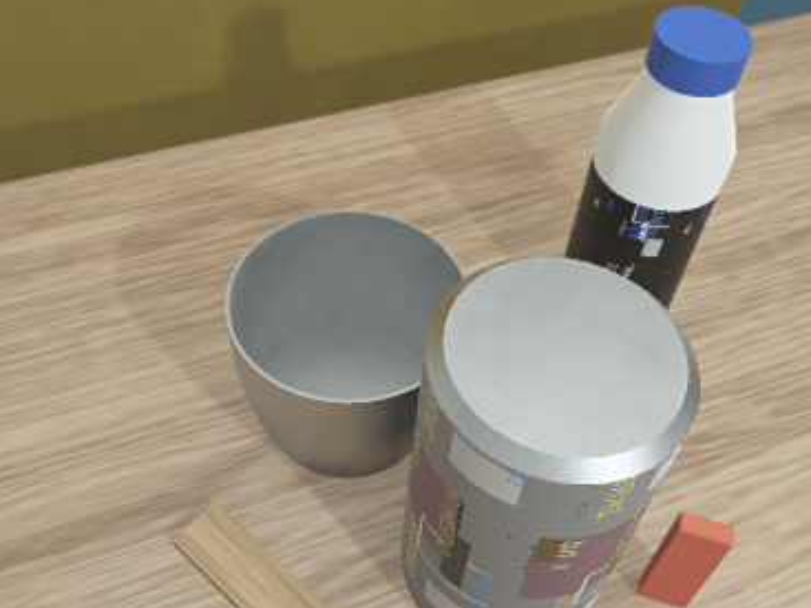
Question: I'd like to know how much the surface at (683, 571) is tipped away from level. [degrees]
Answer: 90

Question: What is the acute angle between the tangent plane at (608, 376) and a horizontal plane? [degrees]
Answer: 0

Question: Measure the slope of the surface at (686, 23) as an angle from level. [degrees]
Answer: 0

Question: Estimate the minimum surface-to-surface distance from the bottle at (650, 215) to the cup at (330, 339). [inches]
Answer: 2.2

